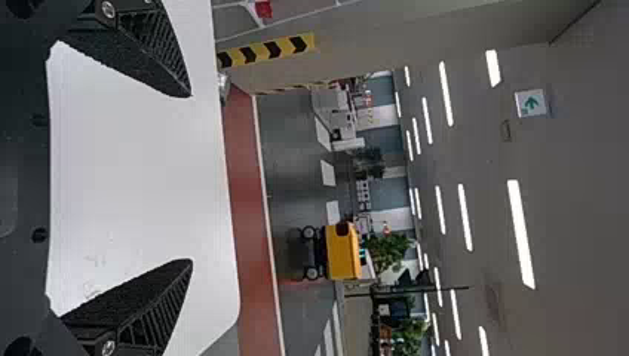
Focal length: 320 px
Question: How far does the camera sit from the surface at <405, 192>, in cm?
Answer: 1073.1cm

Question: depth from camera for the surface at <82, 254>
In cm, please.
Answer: 30.5cm

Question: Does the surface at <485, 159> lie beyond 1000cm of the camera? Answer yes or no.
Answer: No

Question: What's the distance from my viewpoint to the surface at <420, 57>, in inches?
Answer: 106.7in

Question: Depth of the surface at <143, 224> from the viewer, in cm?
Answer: 38.9cm

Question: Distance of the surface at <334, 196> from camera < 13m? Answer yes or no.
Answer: Yes

